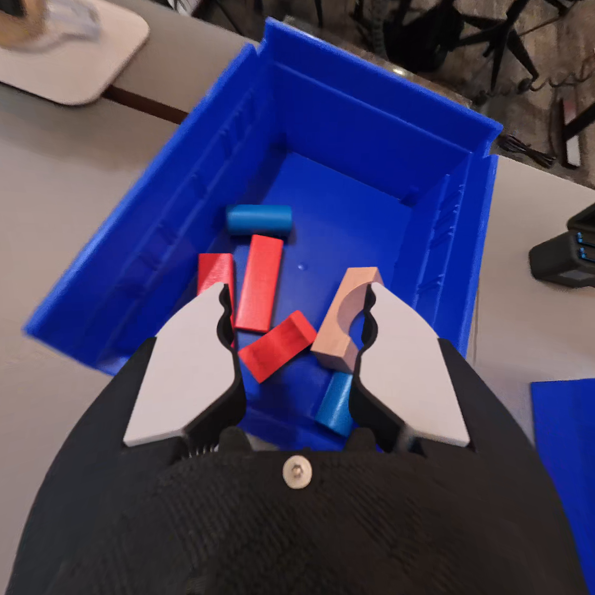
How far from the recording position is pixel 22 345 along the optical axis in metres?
0.20

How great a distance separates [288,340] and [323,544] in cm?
17.8

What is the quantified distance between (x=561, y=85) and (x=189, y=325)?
2797mm

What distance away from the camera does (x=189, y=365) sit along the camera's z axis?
0.255 ft

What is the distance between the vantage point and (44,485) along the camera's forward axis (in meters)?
0.05

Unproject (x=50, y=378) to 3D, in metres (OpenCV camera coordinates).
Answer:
(-0.197, 0.064, 0.199)

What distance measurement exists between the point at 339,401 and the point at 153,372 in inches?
6.12

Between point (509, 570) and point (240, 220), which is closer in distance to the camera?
point (509, 570)

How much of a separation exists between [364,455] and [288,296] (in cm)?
19.7

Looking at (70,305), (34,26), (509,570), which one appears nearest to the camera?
(509,570)

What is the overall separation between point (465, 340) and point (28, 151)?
1.374 feet

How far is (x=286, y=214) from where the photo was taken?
0.24 meters

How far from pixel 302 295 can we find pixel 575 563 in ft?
0.70

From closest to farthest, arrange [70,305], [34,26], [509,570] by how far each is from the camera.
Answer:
[509,570]
[70,305]
[34,26]

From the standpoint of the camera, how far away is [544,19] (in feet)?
6.11

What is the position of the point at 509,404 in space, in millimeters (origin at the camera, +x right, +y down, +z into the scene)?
(231, 117, 273)

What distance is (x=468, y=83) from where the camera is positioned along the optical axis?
5.017 ft

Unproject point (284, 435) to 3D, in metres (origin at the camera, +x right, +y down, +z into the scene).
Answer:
(-0.009, 0.093, 0.168)

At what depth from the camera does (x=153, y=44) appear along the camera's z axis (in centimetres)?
31.3

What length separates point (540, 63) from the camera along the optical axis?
5.648ft

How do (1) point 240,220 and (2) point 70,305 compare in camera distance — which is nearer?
(2) point 70,305

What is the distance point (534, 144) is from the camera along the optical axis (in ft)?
4.83

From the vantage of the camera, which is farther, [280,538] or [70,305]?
[70,305]
